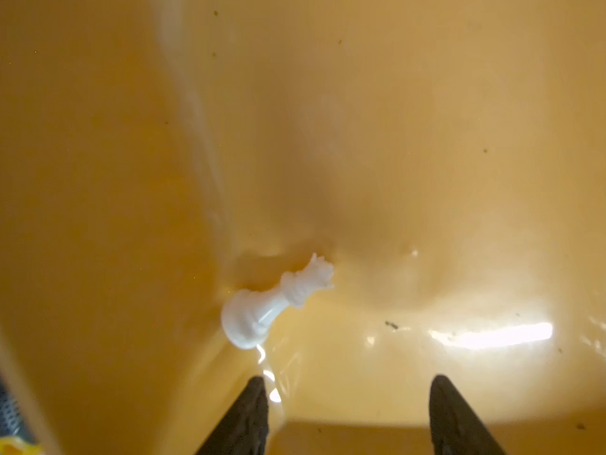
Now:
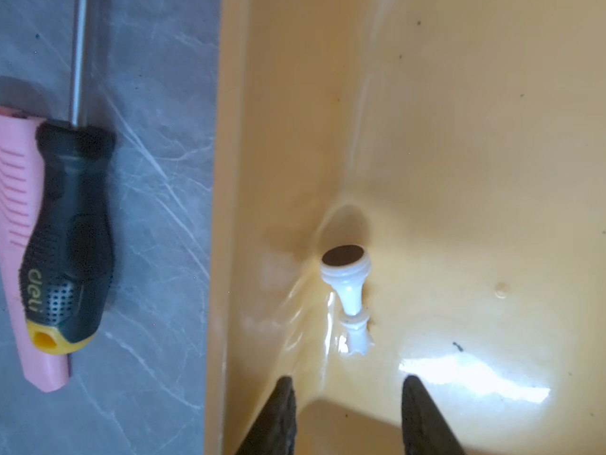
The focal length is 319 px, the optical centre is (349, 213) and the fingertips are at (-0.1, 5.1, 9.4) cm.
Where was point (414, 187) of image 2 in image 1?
[285, 184]
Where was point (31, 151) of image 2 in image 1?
out of view
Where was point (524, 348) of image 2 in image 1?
[458, 303]
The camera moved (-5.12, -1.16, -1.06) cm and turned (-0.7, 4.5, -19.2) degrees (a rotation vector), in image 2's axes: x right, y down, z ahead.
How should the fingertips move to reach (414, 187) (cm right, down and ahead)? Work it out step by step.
Match in image 1: (285, 184)
Lens distortion: small
Without the rotation = (285, 184) rotated by (0.7, -4.5, 19.2) degrees = (273, 156)
Parallax in x = 273 − 414 = -141 px
Pixels from centre = 273 − 349 = -76 px
Depth = (focal length × move right − pixels from centre × move ahead) ÷ parallax = (319 × (-5.12) − (-76) × (-1.06)) ÷ (-141) = (-1633.28 − 80.56) ÷ (-141) = -1713.84 ÷ (-141) = 12.2 cm
Right of the camera = (x − centre x) × depth ÷ focal length = (414 − 349) × 12.2 ÷ 319 = 2.5 cm
Down from the camera = (y − centre y) × depth ÷ focal length = (187 − 213) × 12.2 ÷ 319 = -1.0 cm
From the fingertips = (right, down, depth) − fingertips = (2.5, -1.0, 12.2) − (-0.1, 5.1, 9.4) = (2.6, -6.1, 2.8) cm
Between the fingers? no
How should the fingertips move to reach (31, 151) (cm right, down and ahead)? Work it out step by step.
Match in image 1: out of view, so can't triangulate
Depth by eye ≈ 13.3 cm
Right of the camera ≈ -13.3 cm
Down from the camera ≈ -2.4 cm
From the fingertips = (right, down, depth) − fingertips = (-13.3, -2.4, 13.3) − (-0.1, 5.1, 9.4) = (-13.2, -7.5, 3.9) cm
Between the fingers? no
